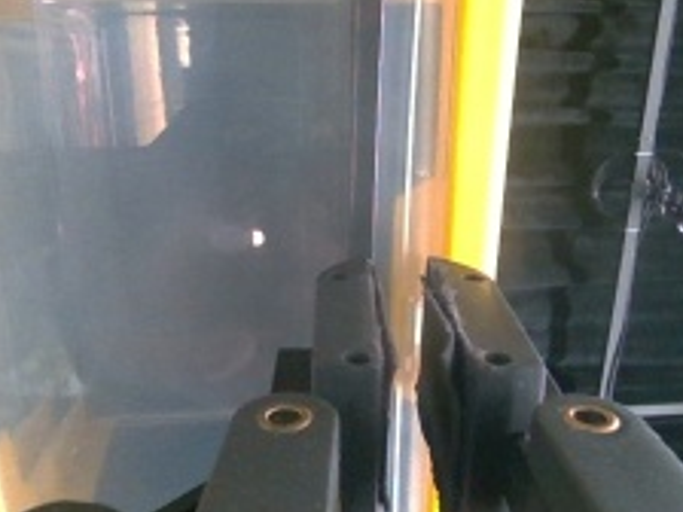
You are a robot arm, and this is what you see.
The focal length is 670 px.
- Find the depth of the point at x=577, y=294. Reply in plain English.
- The point at x=577, y=294 sits 79.7 in from the camera.
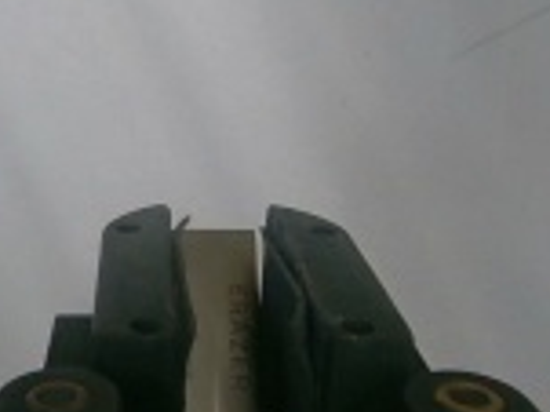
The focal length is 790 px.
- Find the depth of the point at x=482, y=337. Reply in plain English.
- The point at x=482, y=337 sits 8.5 in from the camera.
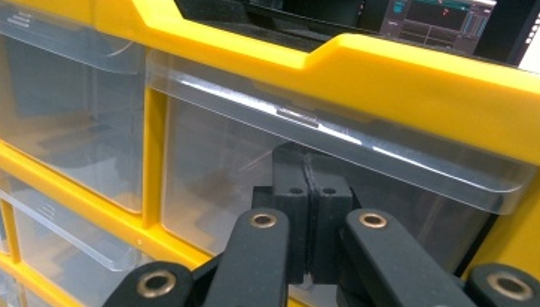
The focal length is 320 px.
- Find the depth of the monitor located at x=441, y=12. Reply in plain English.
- The monitor located at x=441, y=12 sits 46.5 in from the camera.
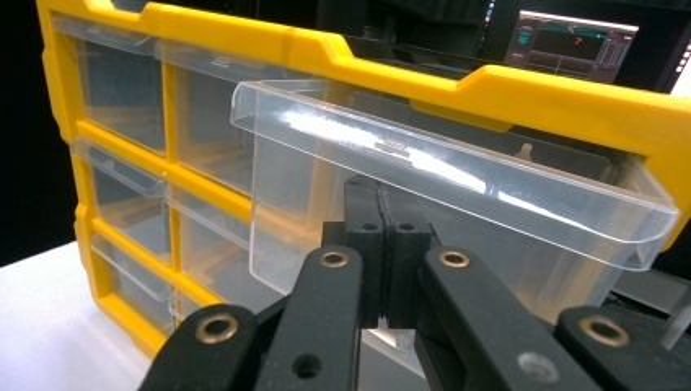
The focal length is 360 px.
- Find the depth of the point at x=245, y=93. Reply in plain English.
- The point at x=245, y=93 sits 4.4 in from the camera.
